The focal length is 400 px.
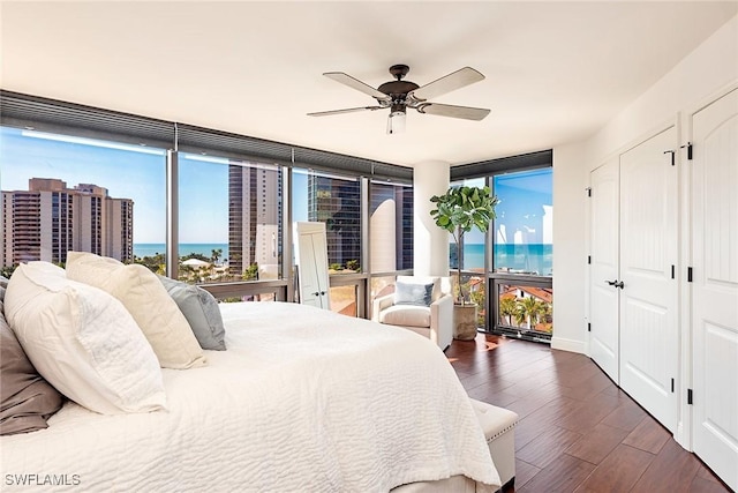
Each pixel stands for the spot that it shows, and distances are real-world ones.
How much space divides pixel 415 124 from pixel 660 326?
2.57 metres

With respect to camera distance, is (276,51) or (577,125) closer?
(276,51)

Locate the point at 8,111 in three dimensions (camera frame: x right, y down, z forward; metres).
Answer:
(-2.66, -0.99, 2.95)

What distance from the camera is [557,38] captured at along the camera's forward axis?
2.23 m

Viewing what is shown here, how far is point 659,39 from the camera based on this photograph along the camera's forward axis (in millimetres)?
2246

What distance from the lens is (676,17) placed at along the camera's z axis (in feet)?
6.64

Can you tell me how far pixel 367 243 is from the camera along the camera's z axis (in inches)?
217

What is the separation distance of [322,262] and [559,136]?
2985mm

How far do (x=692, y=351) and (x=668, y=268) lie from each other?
565 mm

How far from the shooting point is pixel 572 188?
457cm

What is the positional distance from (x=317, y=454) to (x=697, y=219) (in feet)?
8.17

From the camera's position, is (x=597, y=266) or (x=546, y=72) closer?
(x=546, y=72)

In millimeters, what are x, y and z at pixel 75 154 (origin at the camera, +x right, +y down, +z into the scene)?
(-2449, -770, 3340)

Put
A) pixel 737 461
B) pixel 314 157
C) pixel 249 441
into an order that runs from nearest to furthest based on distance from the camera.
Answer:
1. pixel 249 441
2. pixel 737 461
3. pixel 314 157

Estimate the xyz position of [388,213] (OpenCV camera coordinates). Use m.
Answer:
(0.28, -0.49, 5.88)

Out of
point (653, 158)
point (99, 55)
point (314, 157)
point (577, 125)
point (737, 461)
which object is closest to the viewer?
point (737, 461)

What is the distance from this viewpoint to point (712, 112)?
222 cm

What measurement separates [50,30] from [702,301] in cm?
391

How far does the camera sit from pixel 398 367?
1.68 meters

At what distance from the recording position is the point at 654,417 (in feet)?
9.36

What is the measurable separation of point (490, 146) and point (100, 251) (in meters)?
4.12

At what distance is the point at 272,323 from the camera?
2219mm
